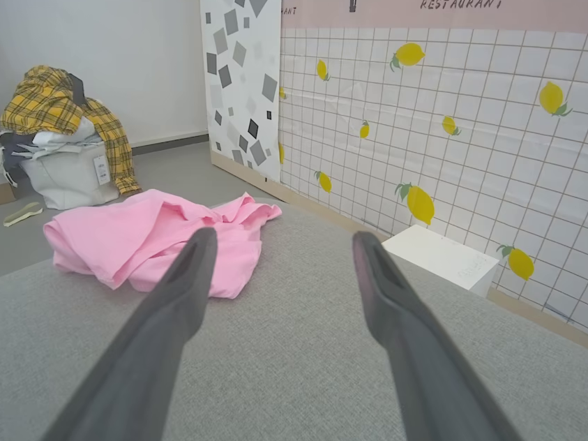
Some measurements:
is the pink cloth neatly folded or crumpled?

crumpled

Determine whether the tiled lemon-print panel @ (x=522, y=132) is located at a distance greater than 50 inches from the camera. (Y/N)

N

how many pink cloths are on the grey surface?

There is one pink cloth.

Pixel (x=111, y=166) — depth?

52.4 inches

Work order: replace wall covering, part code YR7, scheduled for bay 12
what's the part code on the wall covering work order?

YR7

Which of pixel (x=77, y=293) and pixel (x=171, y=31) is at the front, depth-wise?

pixel (x=77, y=293)

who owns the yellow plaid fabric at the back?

can't tell from the photo

